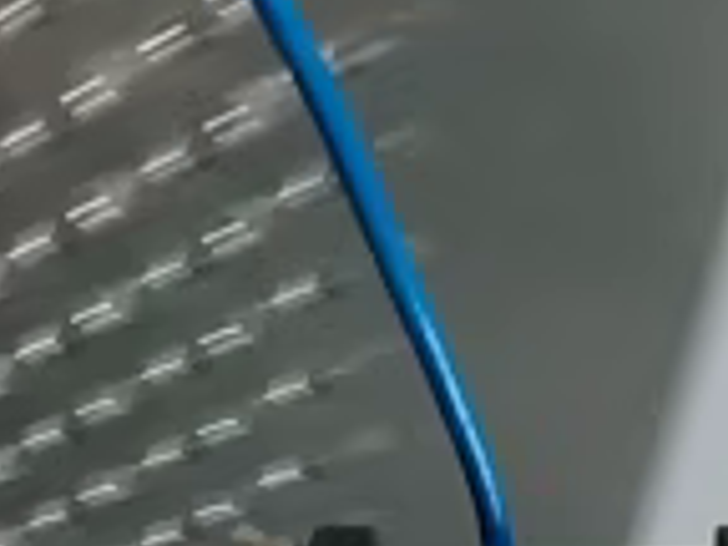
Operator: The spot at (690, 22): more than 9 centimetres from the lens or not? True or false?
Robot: true
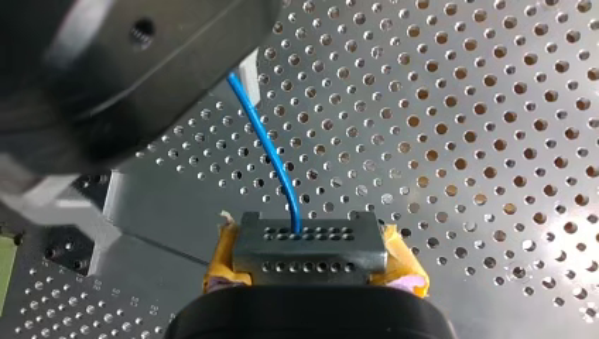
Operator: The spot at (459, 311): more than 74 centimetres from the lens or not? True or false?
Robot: false
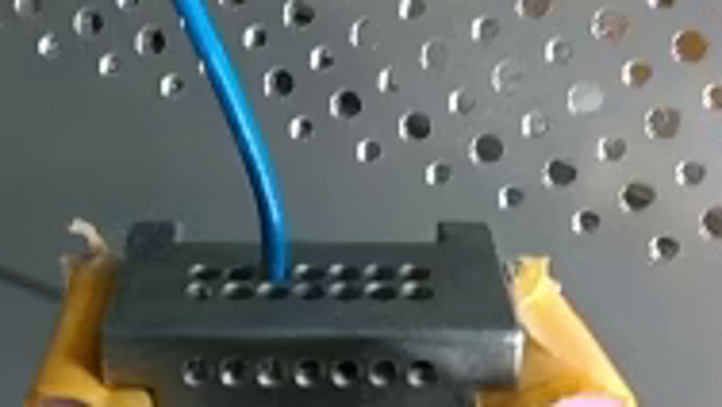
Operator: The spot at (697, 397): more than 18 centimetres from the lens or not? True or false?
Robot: true
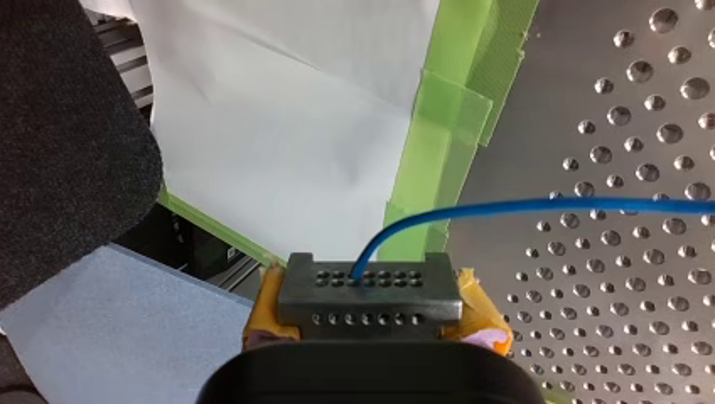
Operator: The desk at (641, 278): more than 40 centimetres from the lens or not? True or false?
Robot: false
